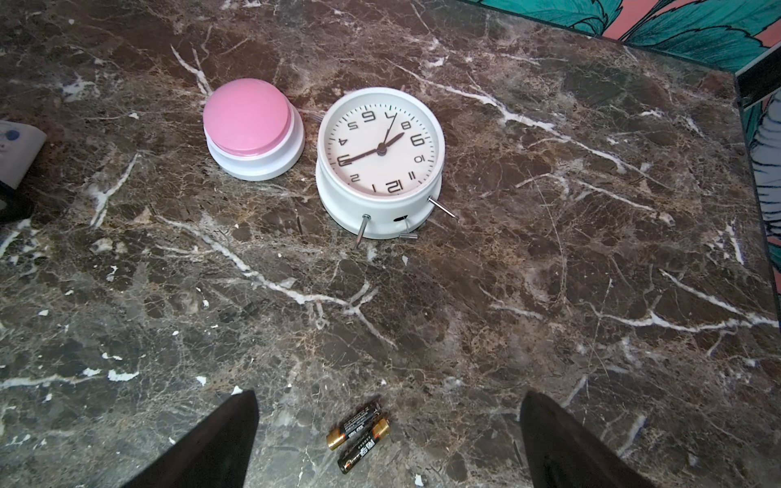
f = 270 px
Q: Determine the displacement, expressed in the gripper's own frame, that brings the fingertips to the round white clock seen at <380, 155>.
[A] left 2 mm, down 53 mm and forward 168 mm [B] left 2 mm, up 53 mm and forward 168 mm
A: [B]
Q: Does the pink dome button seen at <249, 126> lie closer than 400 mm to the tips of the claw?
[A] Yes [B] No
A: [A]
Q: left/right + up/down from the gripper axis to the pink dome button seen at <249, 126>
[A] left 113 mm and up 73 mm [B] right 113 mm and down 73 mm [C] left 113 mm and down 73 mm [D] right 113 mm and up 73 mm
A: [A]
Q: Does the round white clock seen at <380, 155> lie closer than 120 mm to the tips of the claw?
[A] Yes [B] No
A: [B]
